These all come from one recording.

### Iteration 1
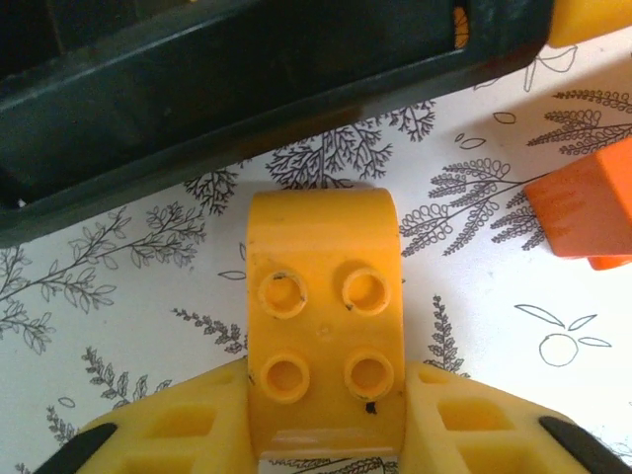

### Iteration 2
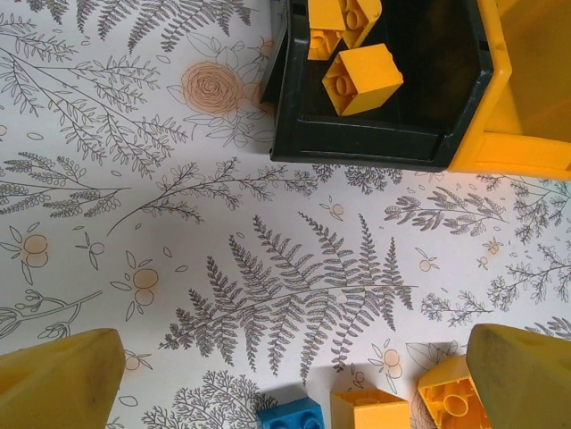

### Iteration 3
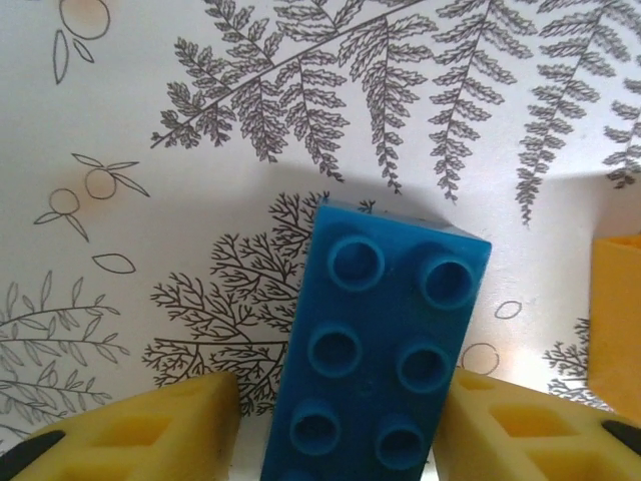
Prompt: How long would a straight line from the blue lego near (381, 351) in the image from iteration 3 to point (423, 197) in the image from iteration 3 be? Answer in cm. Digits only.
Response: 3.5

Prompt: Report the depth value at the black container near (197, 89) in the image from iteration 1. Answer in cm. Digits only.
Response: 6.6

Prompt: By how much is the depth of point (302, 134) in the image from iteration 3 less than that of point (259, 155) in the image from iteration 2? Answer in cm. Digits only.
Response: 14.5

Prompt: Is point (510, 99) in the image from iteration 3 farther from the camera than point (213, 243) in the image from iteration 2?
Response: no

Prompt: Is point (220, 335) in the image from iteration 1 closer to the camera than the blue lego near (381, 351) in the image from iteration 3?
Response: no

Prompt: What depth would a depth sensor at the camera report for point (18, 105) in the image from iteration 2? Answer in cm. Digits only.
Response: 19.5

